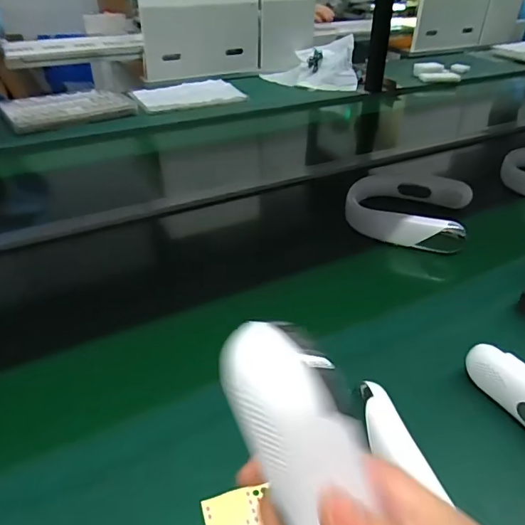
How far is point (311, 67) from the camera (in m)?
1.488
